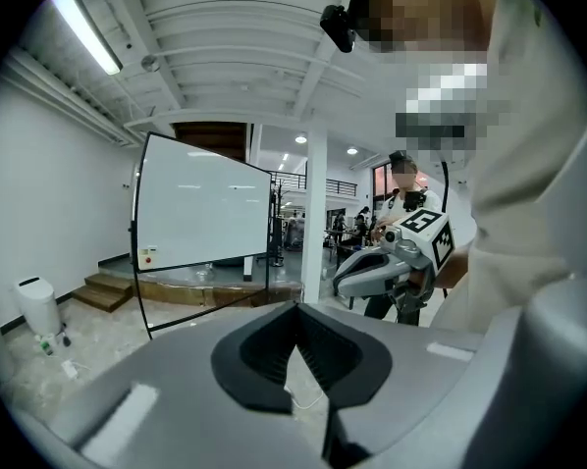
| the spot at [345, 100] observed depth (m) | 1.5 |
| range to the spot at [258, 199] (m) | 1.5 |
| the spot at [211, 138] range from camera (m) | 2.2 |
| the spot at [350, 310] or the spot at [237, 187] in front | spot at [237, 187] |
| farther from camera (the spot at [197, 236] vs the spot at [291, 145]) | spot at [291, 145] |
